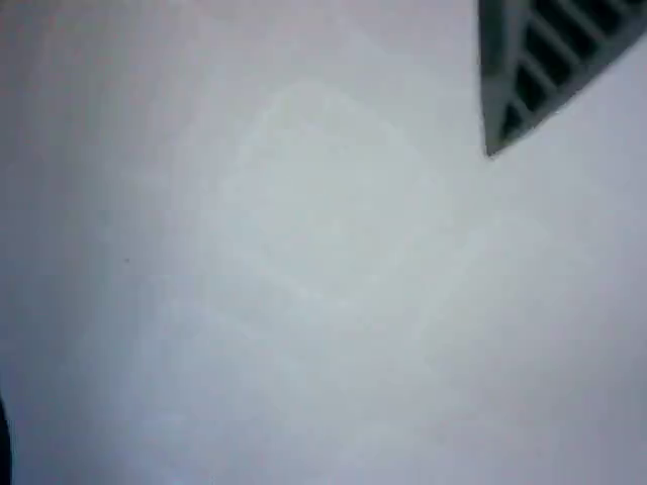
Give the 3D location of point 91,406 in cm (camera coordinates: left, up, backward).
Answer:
(12.0, -8.5, -23.7)

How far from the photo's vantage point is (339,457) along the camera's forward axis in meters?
0.252

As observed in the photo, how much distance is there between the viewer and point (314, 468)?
249mm

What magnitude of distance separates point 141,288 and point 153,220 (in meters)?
0.037

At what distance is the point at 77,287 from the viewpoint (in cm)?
24.2

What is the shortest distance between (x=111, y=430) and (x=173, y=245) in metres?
0.101

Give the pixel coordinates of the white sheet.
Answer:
[304, 263]

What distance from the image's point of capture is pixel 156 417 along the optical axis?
0.241m

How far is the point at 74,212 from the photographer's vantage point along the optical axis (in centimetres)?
24.5

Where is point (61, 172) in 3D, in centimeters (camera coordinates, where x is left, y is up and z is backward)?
(14.1, 3.8, -24.6)

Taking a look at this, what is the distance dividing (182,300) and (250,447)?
0.087 m

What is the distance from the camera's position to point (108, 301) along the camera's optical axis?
0.243 meters

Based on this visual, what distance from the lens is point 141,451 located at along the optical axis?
9.37 inches

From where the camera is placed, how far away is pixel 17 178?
0.243 meters

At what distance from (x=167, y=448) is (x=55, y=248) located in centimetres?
12.1
